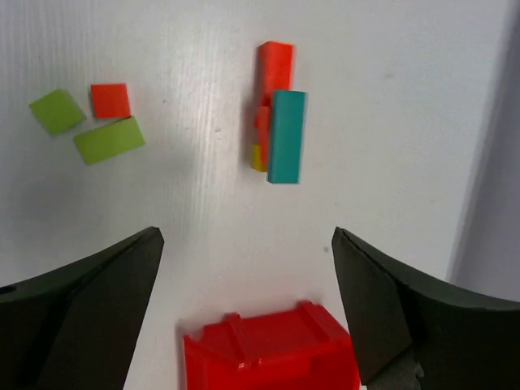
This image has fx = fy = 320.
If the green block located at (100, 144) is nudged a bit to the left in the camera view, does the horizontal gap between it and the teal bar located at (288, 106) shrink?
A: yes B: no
B: no
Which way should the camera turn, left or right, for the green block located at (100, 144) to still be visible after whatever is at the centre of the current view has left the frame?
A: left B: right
A: left
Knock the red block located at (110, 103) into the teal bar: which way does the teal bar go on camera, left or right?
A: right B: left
A: right
